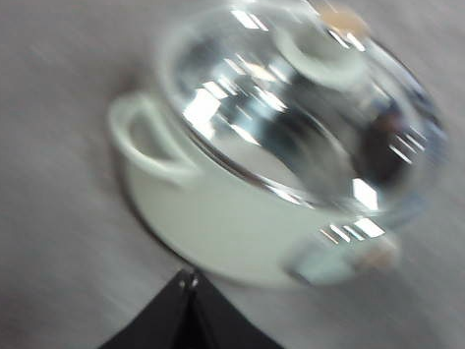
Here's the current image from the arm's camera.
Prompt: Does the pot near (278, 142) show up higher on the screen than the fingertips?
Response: yes

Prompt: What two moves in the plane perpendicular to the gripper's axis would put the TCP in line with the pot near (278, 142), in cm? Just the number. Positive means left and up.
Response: [-9.7, -4.7]

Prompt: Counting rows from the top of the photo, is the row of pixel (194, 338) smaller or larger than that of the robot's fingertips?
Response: larger

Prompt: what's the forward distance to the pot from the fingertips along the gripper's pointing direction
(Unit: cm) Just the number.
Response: 37.6

